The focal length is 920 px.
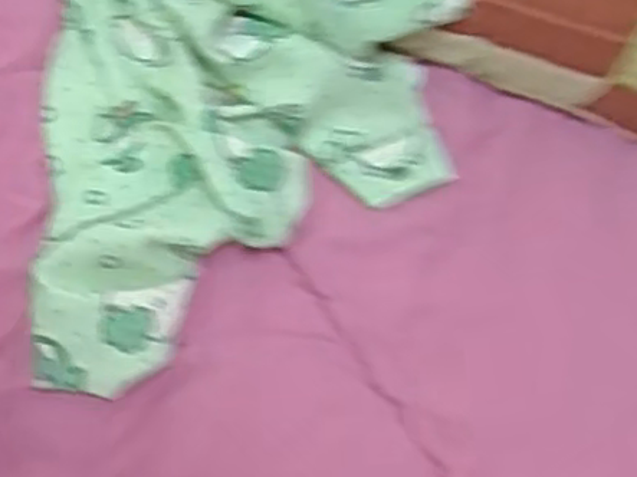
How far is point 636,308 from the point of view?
599mm

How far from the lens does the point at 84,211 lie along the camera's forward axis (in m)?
0.55

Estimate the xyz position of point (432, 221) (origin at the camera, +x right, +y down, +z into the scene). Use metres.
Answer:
(0.069, -0.012, 0.598)

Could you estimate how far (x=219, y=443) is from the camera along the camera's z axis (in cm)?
55.1

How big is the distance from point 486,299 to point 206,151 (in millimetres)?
192

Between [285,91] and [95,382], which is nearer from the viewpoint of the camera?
[95,382]

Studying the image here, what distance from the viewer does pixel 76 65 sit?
0.57m

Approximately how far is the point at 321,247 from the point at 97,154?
0.500ft

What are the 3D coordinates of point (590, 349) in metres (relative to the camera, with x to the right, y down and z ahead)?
(0.156, 0.063, 0.587)

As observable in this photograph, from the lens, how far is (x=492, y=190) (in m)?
0.61

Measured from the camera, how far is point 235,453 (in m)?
0.55

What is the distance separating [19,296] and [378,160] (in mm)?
240

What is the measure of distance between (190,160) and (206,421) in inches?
6.11

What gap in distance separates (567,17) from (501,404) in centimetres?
23.7

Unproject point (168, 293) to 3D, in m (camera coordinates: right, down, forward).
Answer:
(-0.088, 0.032, 0.540)

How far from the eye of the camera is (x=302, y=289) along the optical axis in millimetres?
584

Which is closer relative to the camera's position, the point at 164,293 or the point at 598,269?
the point at 164,293

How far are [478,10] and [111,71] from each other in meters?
0.23

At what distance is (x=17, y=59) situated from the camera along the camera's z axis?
57.8 cm

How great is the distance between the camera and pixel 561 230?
1.997 feet
